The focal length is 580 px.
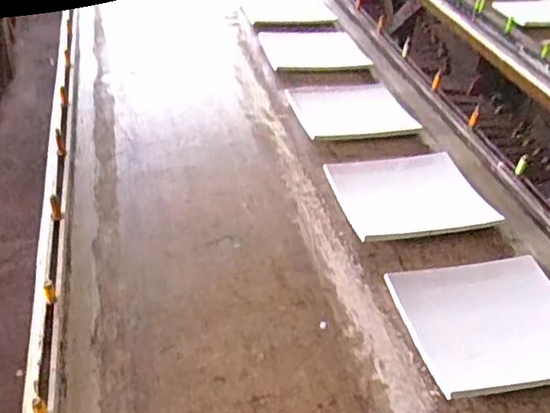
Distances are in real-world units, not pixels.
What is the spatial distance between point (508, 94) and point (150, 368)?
180.9 centimetres

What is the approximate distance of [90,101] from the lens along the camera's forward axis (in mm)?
1270

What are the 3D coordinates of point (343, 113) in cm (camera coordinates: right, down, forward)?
(15.4, -21.1, 131.2)

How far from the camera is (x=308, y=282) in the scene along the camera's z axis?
0.927 m

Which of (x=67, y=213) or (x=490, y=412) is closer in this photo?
(x=490, y=412)

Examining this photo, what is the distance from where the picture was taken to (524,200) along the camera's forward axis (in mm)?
1083

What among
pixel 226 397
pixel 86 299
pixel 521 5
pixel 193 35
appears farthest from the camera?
pixel 521 5

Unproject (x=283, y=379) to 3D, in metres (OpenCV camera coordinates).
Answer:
(0.011, 0.234, 0.784)

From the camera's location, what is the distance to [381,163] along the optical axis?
1127mm

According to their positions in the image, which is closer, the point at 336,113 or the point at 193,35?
the point at 336,113

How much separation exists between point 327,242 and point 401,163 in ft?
0.829

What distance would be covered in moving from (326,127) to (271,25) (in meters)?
0.501

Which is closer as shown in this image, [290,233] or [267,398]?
[267,398]

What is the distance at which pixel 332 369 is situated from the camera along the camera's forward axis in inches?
31.80

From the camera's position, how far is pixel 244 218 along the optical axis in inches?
40.11

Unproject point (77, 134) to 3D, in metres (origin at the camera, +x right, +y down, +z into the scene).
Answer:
(-0.403, -0.148, 1.176)

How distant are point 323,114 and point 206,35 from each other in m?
0.463

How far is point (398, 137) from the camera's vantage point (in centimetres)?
126.7

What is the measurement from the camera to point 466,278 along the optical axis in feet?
3.087

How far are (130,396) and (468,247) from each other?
0.612 m

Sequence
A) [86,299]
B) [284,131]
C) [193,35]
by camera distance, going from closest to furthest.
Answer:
[86,299] < [284,131] < [193,35]

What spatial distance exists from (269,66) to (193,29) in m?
0.284

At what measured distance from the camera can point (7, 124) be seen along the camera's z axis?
258.0cm
